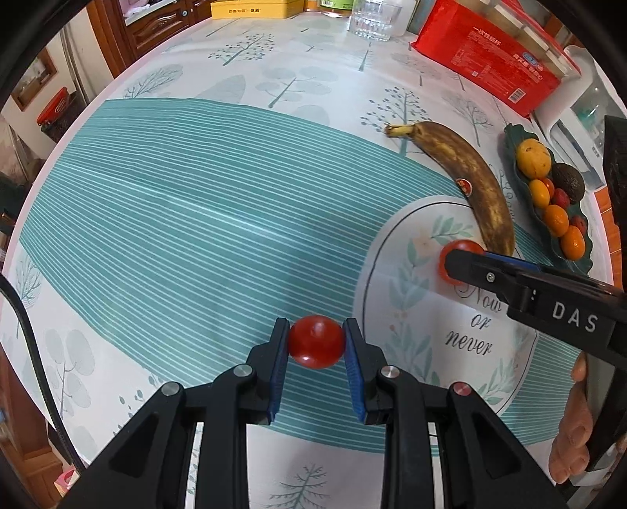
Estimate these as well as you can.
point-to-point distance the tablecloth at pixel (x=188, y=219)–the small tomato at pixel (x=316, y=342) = 12.0 centimetres.
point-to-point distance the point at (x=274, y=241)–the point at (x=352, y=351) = 8.7 centimetres.
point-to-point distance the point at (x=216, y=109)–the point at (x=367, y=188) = 16.2 centimetres.
